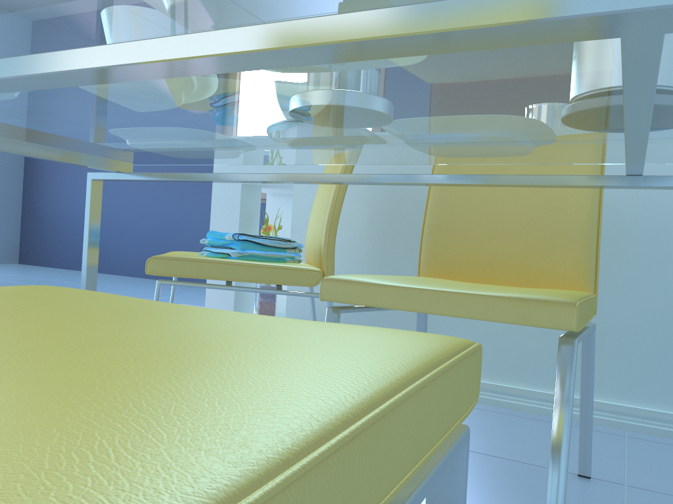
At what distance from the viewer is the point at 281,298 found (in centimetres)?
240

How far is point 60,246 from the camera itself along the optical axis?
5.72 m

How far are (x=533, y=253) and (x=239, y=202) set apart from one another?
119 cm

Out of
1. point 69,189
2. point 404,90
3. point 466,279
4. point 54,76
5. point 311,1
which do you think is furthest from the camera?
point 69,189

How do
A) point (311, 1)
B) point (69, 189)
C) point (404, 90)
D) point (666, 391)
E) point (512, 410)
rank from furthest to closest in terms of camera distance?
point (69, 189) > point (512, 410) > point (666, 391) > point (404, 90) > point (311, 1)

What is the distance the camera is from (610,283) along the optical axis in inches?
60.3

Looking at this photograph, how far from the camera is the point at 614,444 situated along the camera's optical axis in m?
1.38

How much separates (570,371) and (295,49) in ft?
2.03

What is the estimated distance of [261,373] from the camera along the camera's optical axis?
0.77 feet

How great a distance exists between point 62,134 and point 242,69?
0.68m

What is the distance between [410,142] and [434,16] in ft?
1.73

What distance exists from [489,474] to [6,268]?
5322 mm

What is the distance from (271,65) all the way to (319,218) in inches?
46.9

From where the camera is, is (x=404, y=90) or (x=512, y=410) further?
(x=512, y=410)

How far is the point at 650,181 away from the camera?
79 cm

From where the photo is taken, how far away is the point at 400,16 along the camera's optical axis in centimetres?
29

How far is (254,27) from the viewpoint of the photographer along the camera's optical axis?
0.33 metres

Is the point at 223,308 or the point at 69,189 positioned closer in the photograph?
the point at 223,308

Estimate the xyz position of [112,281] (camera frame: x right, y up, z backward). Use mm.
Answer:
(-1806, -241, -4690)

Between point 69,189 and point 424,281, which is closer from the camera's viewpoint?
point 424,281

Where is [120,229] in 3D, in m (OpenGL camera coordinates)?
(-1.98, 0.21, -5.36)

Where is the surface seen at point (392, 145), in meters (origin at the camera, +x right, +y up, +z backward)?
(0.08, 0.15, -0.83)

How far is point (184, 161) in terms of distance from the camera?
1183mm
